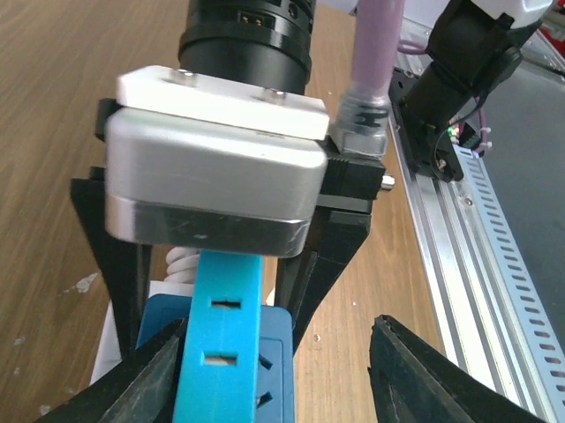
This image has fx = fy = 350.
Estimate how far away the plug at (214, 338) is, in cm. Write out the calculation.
Actual span ≈ 1.7 cm
Edge pixels: (186, 337), (258, 341)
Span in pixels = √((258 − 186)² + (341 − 337)²) = 72 px
Distance = focal length × actual span ÷ span in pixels = 350 × 1.7 ÷ 72 = 8.3 cm
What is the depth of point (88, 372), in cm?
18.6
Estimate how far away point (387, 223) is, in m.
0.325
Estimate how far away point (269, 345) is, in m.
0.133
